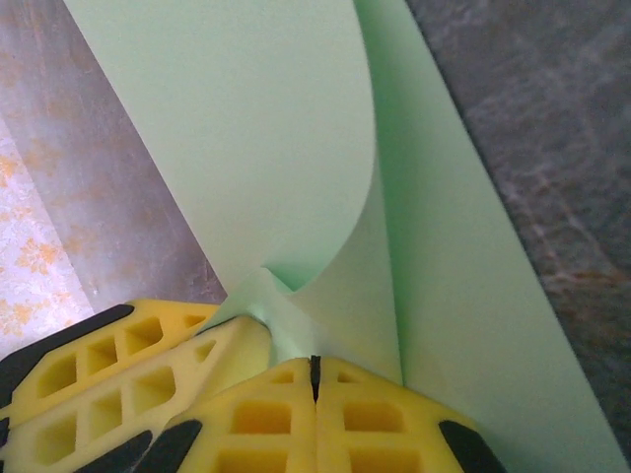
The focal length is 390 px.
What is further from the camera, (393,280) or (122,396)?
(122,396)

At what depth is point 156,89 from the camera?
0.357 ft

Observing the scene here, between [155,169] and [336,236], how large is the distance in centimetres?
9.1

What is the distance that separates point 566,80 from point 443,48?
1.4 cm

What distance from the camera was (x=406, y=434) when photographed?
0.201ft

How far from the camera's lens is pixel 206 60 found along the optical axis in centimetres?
8.4

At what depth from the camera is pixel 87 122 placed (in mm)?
184

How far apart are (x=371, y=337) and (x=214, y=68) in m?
0.065

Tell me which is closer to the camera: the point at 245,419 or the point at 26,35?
the point at 245,419

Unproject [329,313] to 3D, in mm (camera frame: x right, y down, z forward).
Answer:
(2, 17, 83)

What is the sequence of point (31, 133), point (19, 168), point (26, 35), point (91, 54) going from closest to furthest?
point (91, 54), point (26, 35), point (31, 133), point (19, 168)

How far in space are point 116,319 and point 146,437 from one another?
4.3 cm

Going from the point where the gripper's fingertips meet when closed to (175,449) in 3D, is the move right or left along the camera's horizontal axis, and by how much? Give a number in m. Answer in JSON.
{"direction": "left", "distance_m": 0.022}

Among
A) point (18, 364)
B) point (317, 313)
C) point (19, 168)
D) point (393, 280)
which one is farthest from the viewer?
point (19, 168)

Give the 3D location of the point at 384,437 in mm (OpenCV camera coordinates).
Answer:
(10, 32, 60)

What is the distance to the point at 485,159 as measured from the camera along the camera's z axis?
4.6 cm

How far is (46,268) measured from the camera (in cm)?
59.0

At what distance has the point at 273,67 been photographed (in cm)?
6.8

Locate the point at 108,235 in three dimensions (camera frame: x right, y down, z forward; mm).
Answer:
(-137, 1, 249)

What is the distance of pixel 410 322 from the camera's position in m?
0.066

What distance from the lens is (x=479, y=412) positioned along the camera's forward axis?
62 mm

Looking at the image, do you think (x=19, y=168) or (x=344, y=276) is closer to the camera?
(x=344, y=276)

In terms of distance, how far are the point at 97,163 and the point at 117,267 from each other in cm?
9.5

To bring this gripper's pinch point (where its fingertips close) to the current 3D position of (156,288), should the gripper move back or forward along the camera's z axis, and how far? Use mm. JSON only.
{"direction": "forward", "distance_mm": 109}

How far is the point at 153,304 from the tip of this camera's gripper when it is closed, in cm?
5.7

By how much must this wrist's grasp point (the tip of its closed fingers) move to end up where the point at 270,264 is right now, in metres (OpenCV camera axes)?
(-0.013, -0.027, 0.003)

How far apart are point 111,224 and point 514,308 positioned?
233 millimetres
